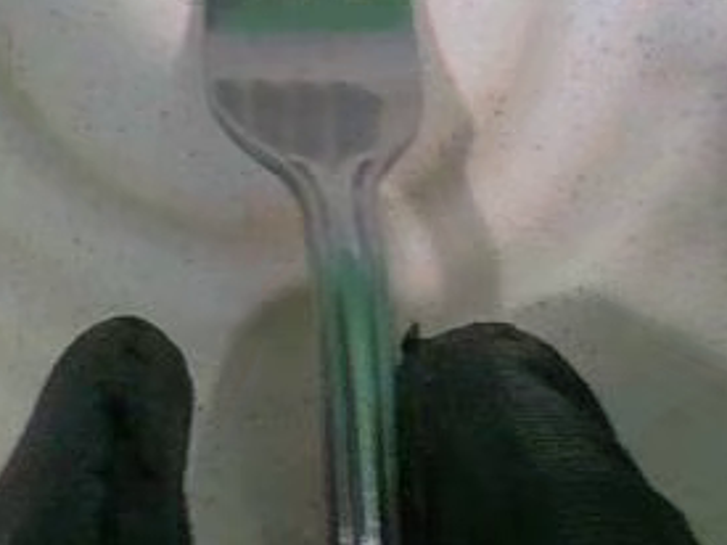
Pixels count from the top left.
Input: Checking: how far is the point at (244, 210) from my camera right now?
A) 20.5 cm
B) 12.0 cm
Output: B
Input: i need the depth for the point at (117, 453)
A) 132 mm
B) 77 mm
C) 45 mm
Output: B
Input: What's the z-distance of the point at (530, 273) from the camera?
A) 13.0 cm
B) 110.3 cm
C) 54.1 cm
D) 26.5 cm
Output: A
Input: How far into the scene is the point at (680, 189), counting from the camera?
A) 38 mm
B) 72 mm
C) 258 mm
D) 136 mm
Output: D
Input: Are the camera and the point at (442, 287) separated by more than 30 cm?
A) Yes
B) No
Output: B
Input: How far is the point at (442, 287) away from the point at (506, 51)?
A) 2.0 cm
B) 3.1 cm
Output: B
